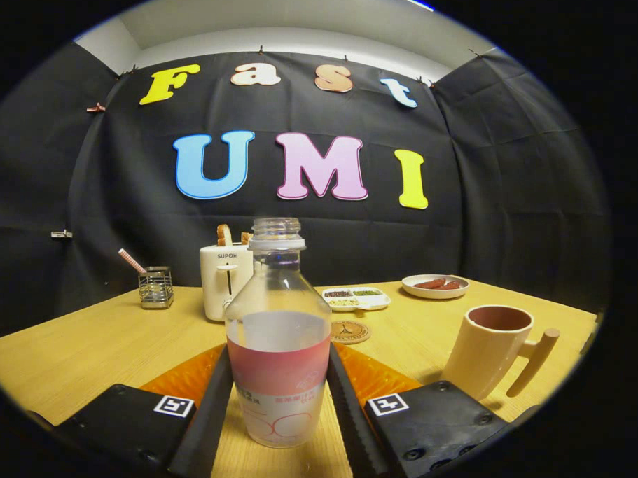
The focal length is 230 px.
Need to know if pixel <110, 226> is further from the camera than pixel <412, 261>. no
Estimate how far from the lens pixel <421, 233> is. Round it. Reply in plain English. Estimated at 97 cm.
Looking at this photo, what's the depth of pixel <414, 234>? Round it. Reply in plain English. The depth is 95 cm.
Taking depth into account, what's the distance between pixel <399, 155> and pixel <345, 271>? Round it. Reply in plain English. Roughly 65 cm in a straight line.
